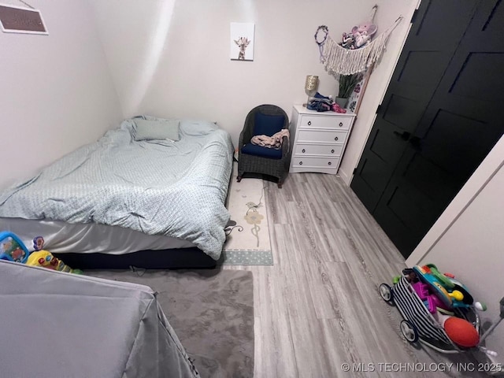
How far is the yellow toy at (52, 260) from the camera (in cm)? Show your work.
Edge pixels: (26, 260), (81, 270)
Actual size ≈ 34.7 cm
Size in pixels = √((81 - 26)² + (270 - 260)²) = 56 px
Focal length ≈ 200 px
Depth = focal length × actual size / size in pixels = 200 × 34.7 / 56 = 123.9 cm
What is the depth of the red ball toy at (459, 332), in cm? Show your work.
Edge pixels: (447, 318), (475, 346)
Actual size ≈ 20.4 cm
Size in pixels = √((475 - 447)² + (346 - 318)²) = 40 px
Depth = focal length × actual size / size in pixels = 200 × 20.4 / 40 = 102.0 cm
